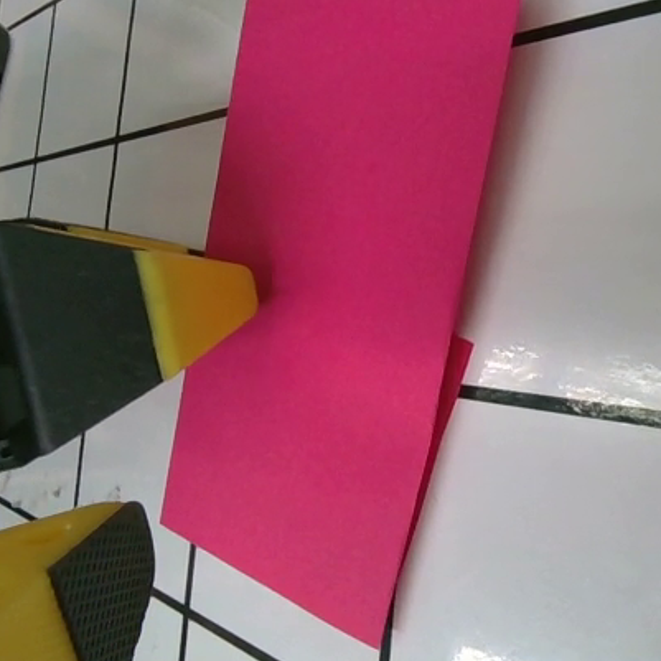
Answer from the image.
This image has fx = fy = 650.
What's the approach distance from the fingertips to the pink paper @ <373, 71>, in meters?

0.134 m

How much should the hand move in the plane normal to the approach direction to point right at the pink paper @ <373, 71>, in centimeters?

left by 1.1 cm and up by 4.5 cm

